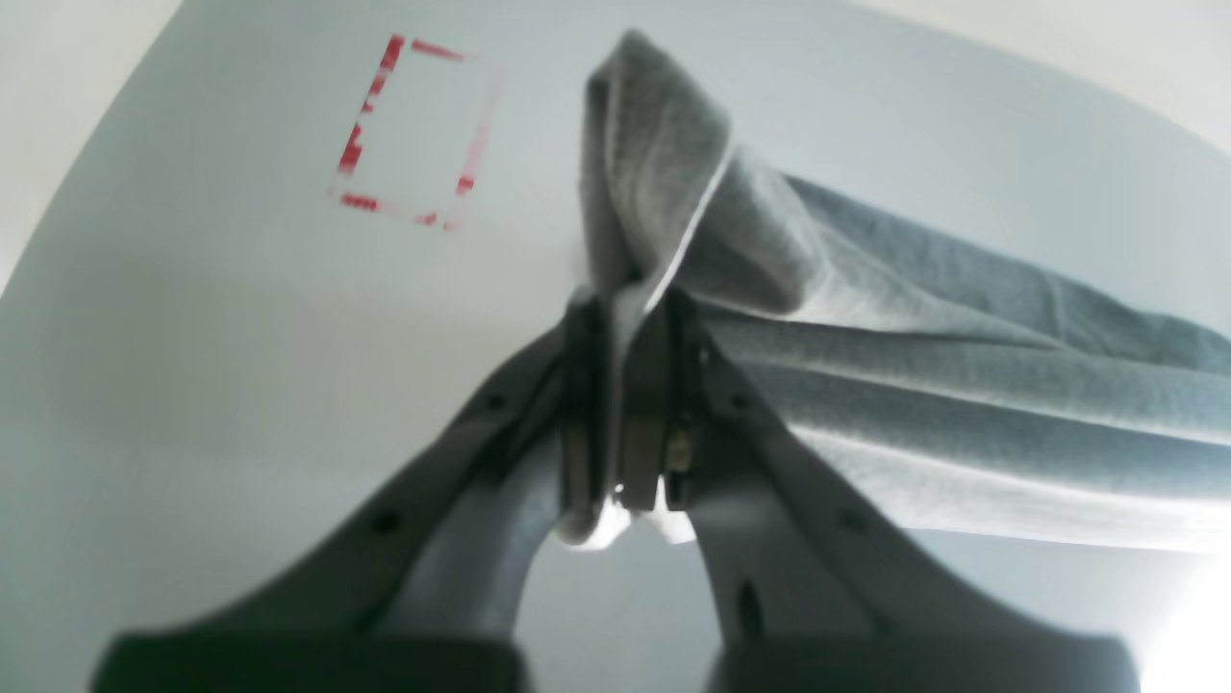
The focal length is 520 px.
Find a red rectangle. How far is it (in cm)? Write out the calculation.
Location: (409, 128)
Endpoints: (359, 112), (482, 158)
Span in pixels = sqrt((482 - 359)^2 + (158 - 112)^2) = 131 px
Real span ≈ 9.1 cm
Distance from the camera = focal length * real span / span in pixels = 520 * 9.1 / 131 = 36.1 cm
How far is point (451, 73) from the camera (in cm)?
38.3
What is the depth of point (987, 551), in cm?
31.4
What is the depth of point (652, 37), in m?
0.433
